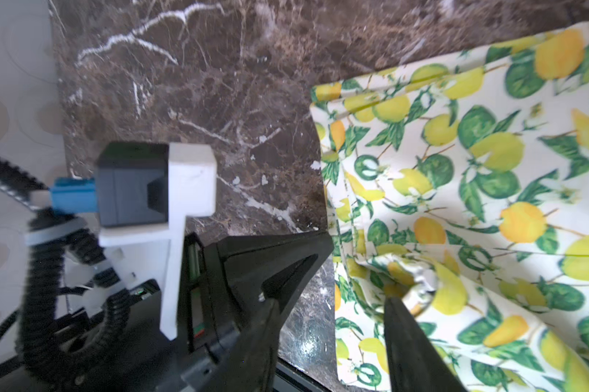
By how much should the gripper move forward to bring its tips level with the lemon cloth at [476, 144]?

8.1cm.

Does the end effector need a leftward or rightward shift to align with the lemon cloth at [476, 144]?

Right.

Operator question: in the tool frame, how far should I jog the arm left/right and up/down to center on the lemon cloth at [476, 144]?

Right by 8.9cm, up by 3.5cm.

